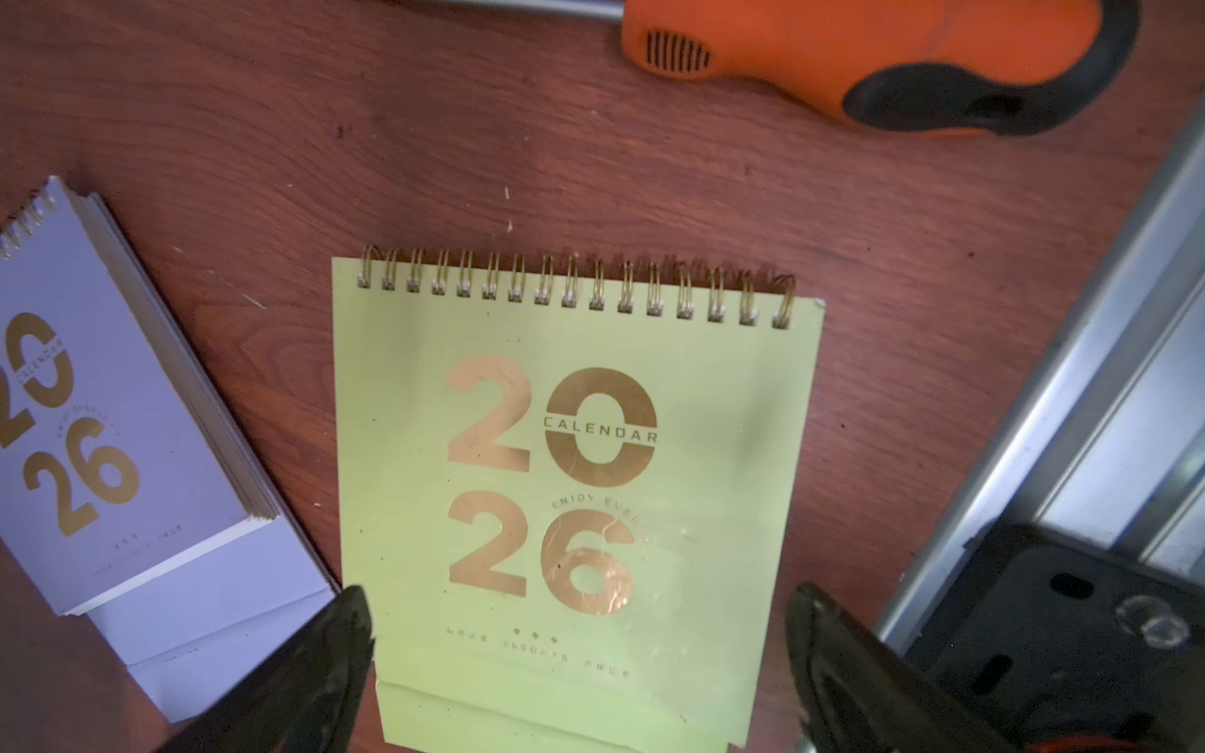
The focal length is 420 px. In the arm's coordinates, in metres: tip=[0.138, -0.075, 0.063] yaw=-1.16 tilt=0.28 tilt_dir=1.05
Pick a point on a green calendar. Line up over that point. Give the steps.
Green calendar: pixel (575, 457)
Going straight down, the gripper lands at: (610, 506)
Offset right in the picture ≈ -0.012 m
Offset up in the picture ≈ 0.015 m
Picture right, in the arm's axes = (cos(yaw), sin(yaw)) = (cos(-1.16), sin(-1.16)) = (0.399, -0.917)
Picture up, in the arm's axes = (-sin(yaw), cos(yaw)) = (0.917, 0.399)
Move = offset right × picture right + offset up × picture up = -0.012 × (0.399, -0.917) + 0.015 × (0.917, 0.399) = (0.009, 0.017) m
Target = tip + move = (0.138, -0.075) + (0.009, 0.017) = (0.147, -0.058) m
Distance to move = √(0.009² + 0.017²) = 0.019 m
Lined up to begin with (within 0.02 m)? 0.019 < 0.02, so yes
